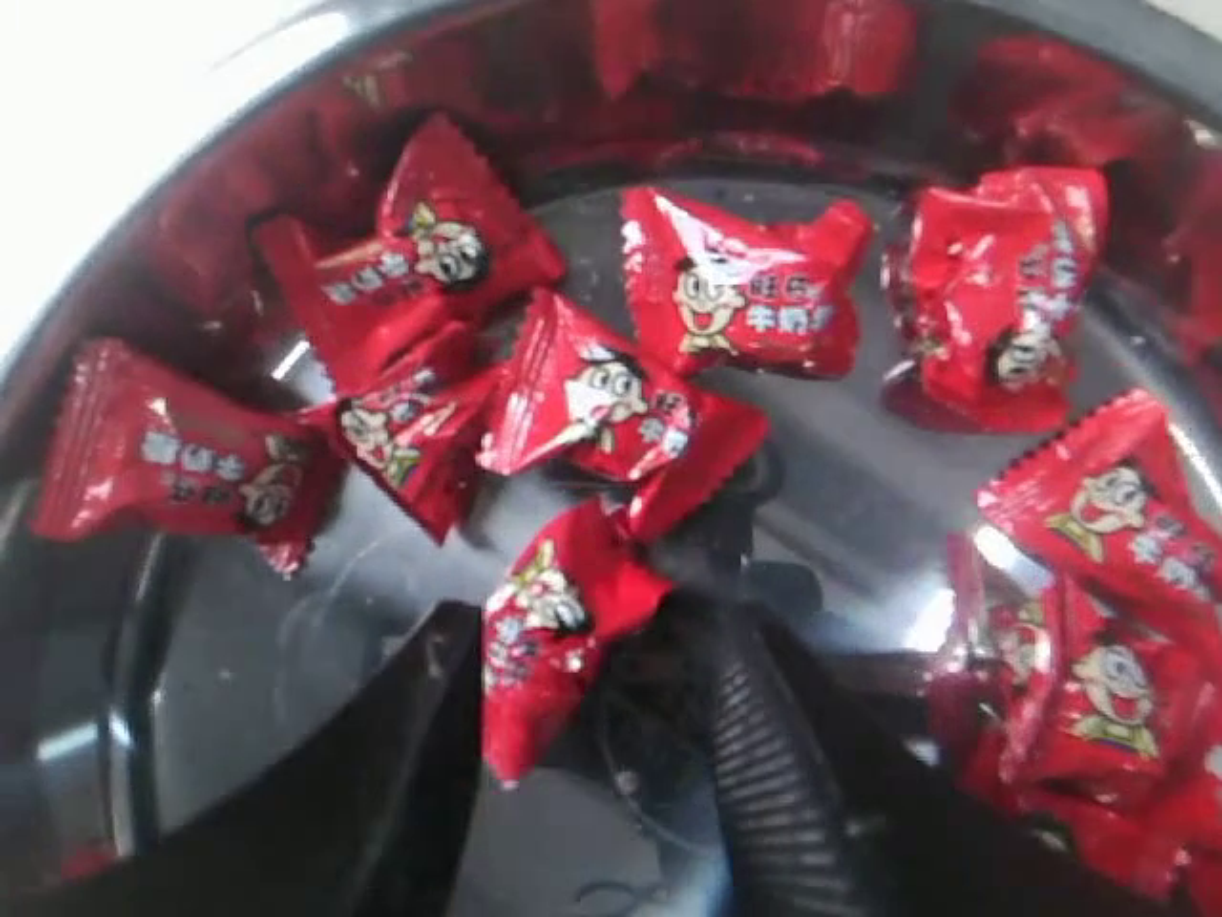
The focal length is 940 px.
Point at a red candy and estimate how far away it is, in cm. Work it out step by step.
Location: (149, 447)
Endpoints: (57, 431), (324, 509)
Apparent size = √((324 − 57)² + (509 − 431)²) = 278 px
Real size ≈ 4.1 cm
Depth = focal length × real size ÷ apparent size = 940 × 4.1 ÷ 278 = 13.9 cm
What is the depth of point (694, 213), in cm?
14.4
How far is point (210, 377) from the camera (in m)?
0.150
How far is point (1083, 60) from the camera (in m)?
0.120
